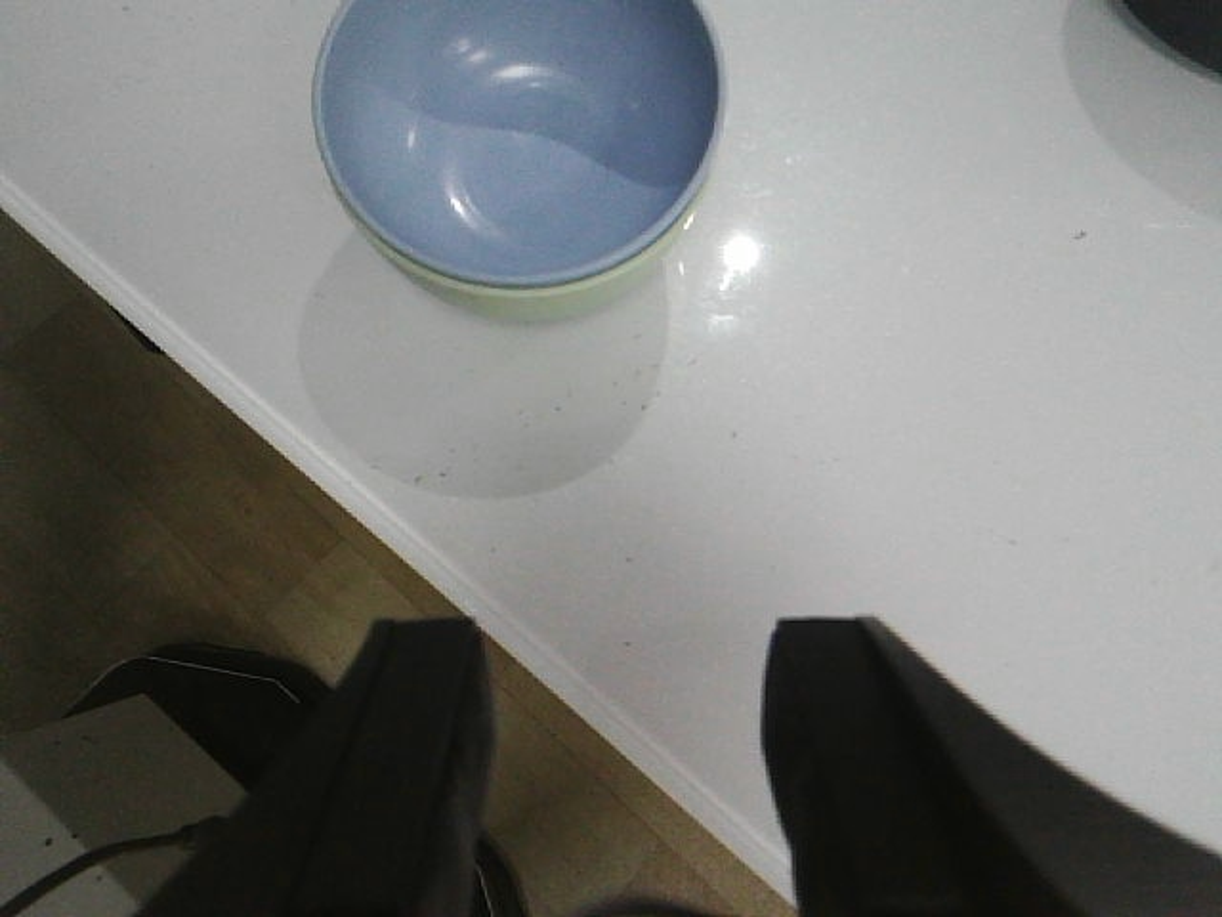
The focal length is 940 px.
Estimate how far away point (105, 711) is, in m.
0.833
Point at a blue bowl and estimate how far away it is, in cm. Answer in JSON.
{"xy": [520, 144], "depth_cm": 36.6}
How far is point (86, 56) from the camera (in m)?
0.402
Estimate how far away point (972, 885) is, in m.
0.073
